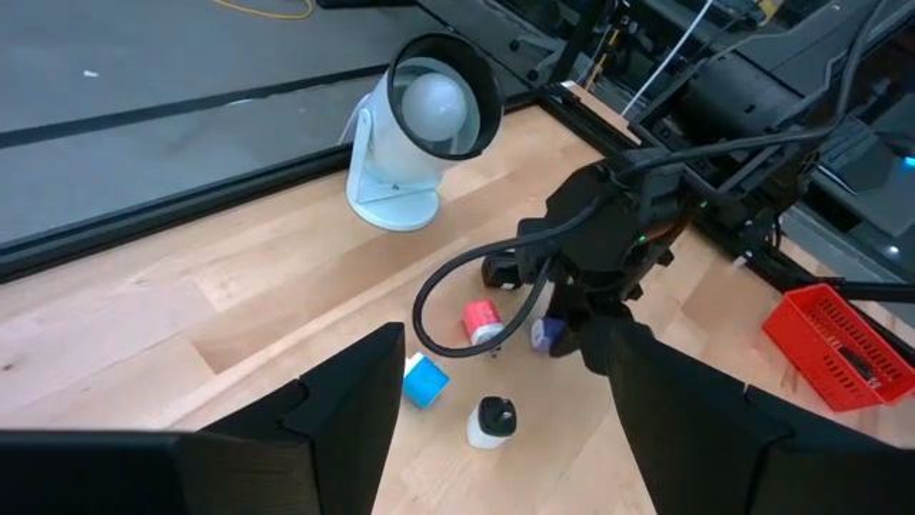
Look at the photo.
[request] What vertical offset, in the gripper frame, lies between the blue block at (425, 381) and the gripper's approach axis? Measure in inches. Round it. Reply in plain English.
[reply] Viewed through the wrist-mounted camera, the blue block at (425, 381) is displaced vertically from the gripper's boresight by 6 inches down.
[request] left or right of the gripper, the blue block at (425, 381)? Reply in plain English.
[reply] To line up with the blue block at (425, 381), the gripper must shift left.
